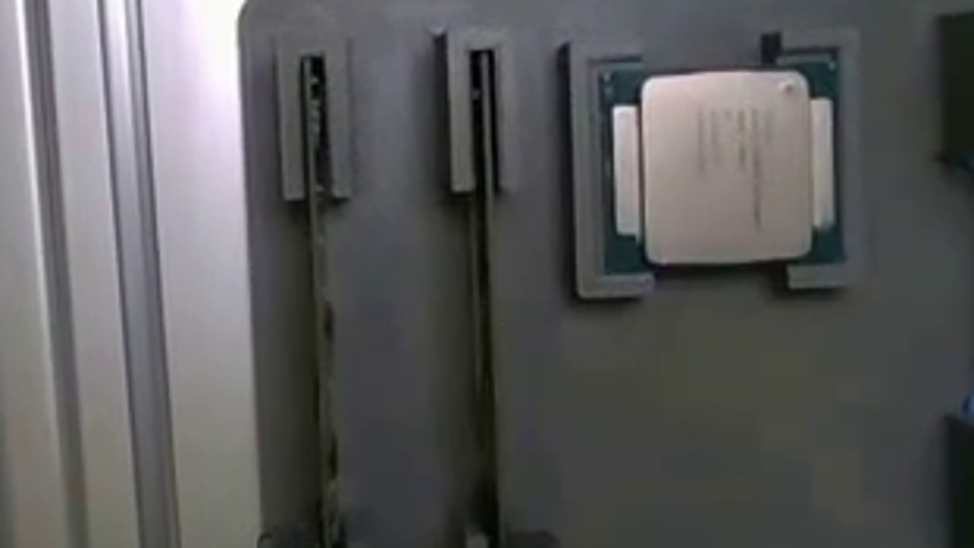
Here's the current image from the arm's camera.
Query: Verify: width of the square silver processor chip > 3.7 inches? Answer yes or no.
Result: No.
